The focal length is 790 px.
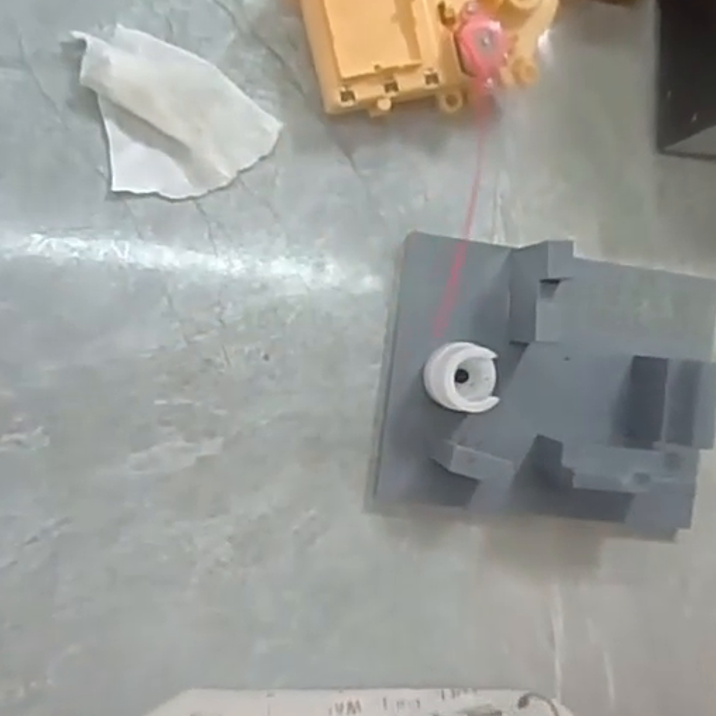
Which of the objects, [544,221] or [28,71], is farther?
[544,221]

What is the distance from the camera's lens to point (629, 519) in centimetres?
34.0

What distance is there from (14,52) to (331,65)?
0.396 feet

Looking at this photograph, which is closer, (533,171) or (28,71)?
(28,71)

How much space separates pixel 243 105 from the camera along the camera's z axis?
312 mm

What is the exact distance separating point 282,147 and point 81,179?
3.07 inches

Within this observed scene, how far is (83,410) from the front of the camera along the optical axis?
31.0cm

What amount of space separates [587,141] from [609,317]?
7.8 centimetres

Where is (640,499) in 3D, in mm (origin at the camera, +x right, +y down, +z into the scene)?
(122, 60, 337)

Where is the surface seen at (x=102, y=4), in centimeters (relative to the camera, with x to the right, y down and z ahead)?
(-9.9, -13.7, 30.8)

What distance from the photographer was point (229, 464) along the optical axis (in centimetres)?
31.9

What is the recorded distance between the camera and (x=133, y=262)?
31.1 centimetres

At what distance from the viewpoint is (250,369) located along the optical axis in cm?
31.9

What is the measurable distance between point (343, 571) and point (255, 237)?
0.457 ft

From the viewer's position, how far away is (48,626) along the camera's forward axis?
0.311m

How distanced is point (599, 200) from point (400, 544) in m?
0.170

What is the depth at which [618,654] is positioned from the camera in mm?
345

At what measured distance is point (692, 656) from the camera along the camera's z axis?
35.0 centimetres

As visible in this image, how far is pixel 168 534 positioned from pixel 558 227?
20.4cm

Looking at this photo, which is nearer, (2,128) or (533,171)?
(2,128)

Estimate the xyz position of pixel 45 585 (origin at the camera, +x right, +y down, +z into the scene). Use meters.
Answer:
(-0.117, 0.085, 0.310)
